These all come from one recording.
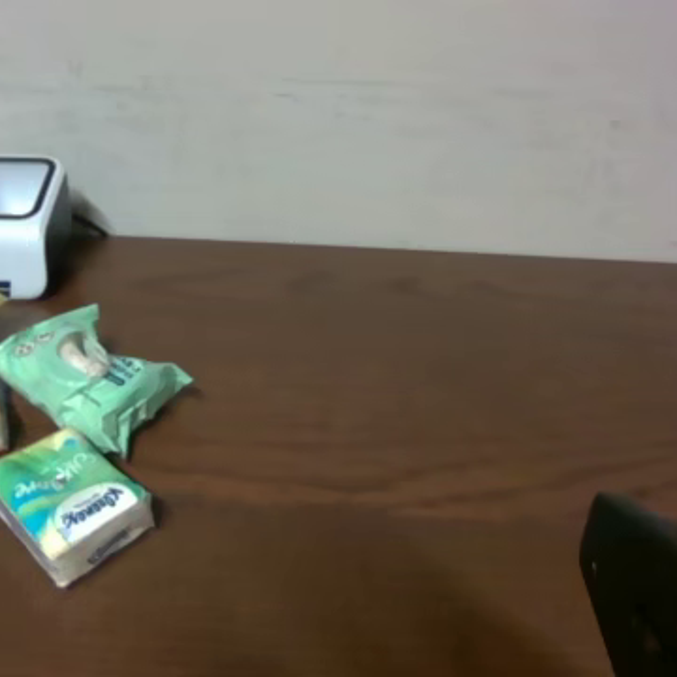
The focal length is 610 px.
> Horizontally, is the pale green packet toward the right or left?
left
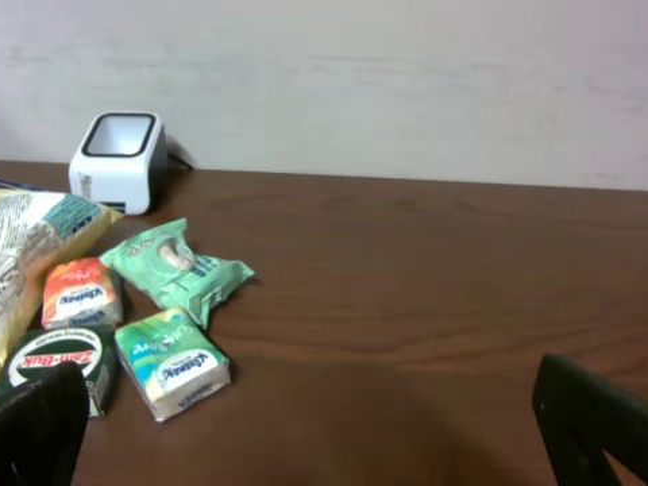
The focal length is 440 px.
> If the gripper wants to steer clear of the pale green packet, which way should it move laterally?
right
